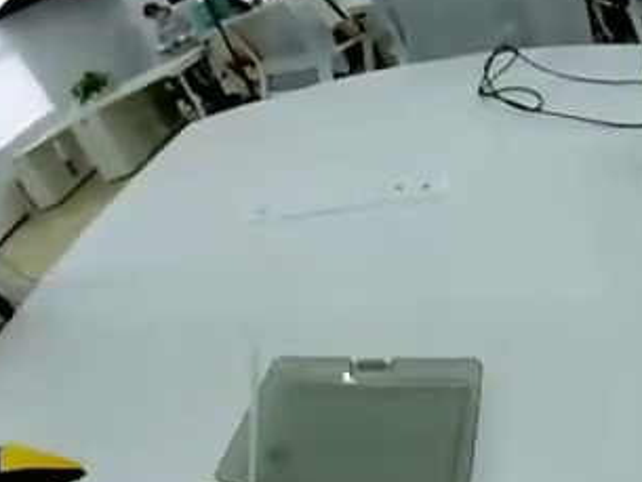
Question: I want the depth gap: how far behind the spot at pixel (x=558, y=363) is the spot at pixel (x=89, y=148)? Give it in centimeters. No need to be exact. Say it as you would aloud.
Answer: three hundred thirty-four centimetres

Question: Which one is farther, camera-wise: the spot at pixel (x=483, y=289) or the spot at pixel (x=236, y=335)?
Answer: the spot at pixel (x=236, y=335)

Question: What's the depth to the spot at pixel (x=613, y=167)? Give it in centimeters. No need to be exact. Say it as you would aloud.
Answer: forty-five centimetres

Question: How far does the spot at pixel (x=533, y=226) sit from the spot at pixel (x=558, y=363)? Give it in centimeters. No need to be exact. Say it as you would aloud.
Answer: seventeen centimetres

